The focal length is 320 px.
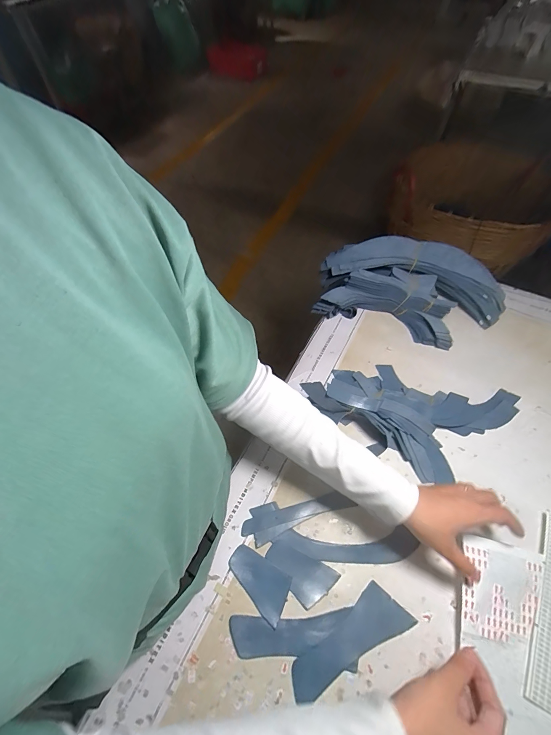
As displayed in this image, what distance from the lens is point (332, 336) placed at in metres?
0.600

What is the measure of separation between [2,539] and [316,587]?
0.357 m

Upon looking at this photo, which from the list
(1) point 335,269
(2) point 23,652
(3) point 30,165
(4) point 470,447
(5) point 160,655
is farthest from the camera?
(1) point 335,269

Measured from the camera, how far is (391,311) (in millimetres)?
606

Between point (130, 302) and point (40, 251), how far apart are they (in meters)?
0.054

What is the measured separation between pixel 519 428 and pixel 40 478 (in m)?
0.597

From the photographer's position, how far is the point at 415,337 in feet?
1.928

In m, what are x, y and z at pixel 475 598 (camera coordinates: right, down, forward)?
(0.226, 0.261, 0.365)

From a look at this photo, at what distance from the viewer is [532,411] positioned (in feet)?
1.670

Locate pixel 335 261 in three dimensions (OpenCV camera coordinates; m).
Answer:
(0.122, -0.215, 0.654)

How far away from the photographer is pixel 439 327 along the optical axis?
1.876 ft

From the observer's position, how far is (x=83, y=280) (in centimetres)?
17.6

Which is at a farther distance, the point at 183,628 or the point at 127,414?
the point at 183,628

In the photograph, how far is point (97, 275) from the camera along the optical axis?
7.29 inches

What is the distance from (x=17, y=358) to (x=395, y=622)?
452 millimetres

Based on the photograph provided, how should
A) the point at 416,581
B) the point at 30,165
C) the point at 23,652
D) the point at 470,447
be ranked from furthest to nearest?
the point at 470,447
the point at 416,581
the point at 30,165
the point at 23,652

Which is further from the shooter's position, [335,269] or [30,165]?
[335,269]

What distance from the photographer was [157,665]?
348mm

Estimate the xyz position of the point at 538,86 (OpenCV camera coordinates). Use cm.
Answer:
(113.8, -121.8, 140.2)

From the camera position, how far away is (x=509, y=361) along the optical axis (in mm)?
555

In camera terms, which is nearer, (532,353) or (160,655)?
(160,655)

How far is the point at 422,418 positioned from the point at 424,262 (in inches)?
12.10

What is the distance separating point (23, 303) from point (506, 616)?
531 millimetres
